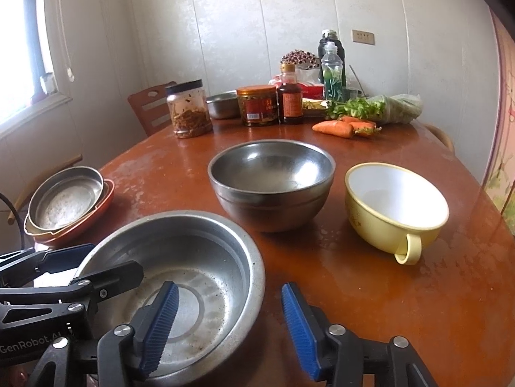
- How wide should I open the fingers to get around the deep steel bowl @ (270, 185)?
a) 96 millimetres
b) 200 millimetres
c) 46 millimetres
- a) 96 millimetres
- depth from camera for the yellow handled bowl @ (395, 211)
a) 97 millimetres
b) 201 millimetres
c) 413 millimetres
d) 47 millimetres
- b) 201 millimetres
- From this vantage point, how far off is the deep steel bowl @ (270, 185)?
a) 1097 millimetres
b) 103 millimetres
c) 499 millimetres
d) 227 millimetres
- d) 227 millimetres
